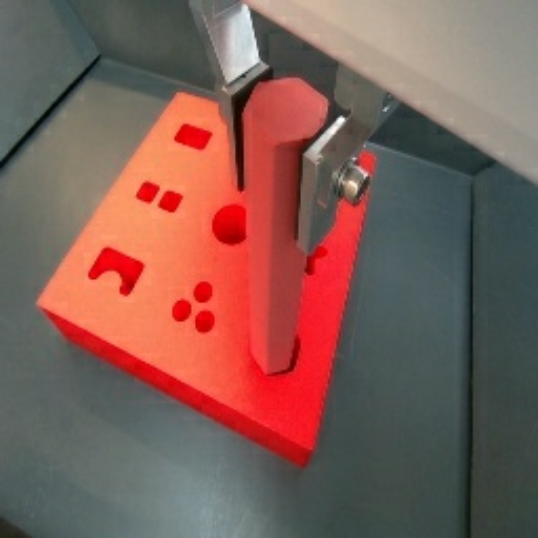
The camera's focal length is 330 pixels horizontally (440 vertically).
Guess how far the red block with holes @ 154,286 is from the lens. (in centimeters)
Roughly 26.3 cm.

